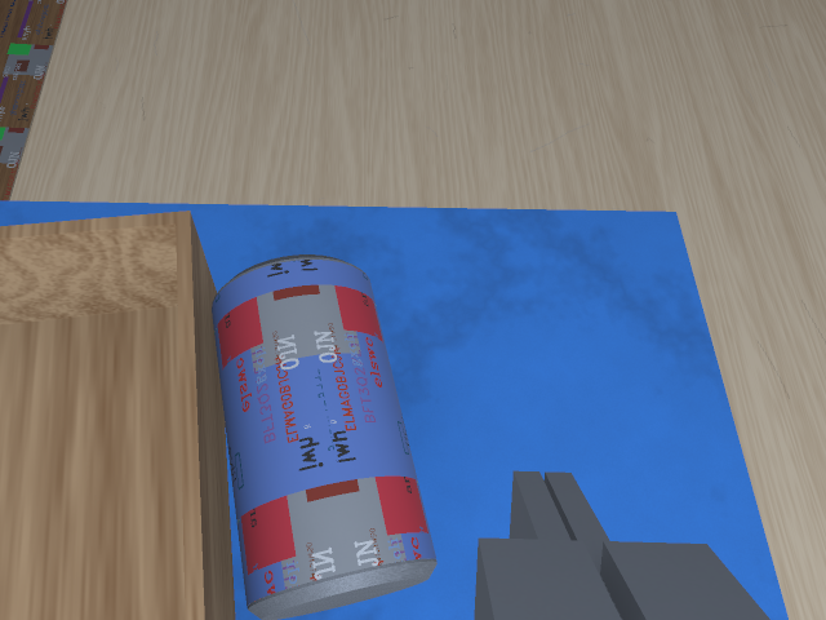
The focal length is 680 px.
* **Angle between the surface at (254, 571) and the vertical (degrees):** 32
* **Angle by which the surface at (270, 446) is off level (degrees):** 30
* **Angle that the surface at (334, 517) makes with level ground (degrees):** 1
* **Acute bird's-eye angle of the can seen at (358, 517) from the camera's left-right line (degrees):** 77
